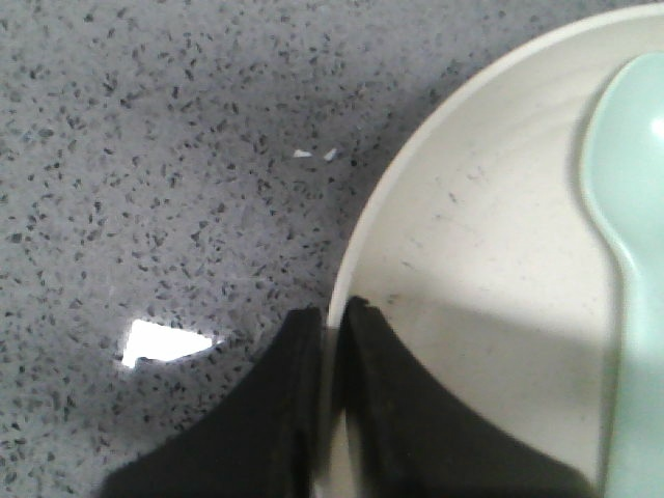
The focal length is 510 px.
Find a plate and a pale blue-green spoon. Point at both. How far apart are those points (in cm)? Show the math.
Plate: at (478, 251), depth: about 14.3 cm
Pale blue-green spoon: at (624, 147), depth: about 14.3 cm
Gap in the image plane: about 5.0 cm
Depth gap = 14.3 - 14.3 = 0.0 cm
Total distance = sqrt(gap in the image plane^2 + depth gap^2) = sqrt(5.0^2 + 0.0^2) = 5.0 cm
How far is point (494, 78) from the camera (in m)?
0.135
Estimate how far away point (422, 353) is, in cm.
14.1
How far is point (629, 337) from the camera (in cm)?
14.3
